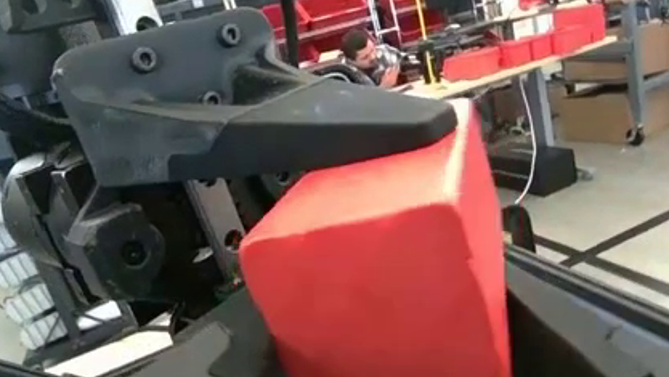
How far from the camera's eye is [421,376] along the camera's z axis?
7.3 cm

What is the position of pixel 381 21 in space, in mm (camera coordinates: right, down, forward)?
(400, -1427, 4435)

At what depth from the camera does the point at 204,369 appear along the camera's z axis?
61mm

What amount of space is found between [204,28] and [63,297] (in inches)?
103.66

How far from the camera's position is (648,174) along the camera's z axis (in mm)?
2887

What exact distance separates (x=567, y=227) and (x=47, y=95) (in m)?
2.672

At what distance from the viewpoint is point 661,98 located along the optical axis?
3420 mm

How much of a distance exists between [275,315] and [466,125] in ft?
0.142

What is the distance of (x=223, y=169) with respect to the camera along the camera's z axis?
106 mm

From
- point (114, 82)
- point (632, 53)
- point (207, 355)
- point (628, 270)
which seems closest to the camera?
point (207, 355)

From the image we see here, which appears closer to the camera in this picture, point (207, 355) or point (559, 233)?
point (207, 355)

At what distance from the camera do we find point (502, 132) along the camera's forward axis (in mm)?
3980

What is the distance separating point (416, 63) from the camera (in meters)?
3.166

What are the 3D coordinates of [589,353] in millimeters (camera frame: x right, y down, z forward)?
(33, 21, 66)

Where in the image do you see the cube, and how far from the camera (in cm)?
(470, 297), 6.7 cm

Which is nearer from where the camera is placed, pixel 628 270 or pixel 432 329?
pixel 432 329

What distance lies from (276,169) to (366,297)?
3.8 centimetres

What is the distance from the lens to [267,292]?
73 mm
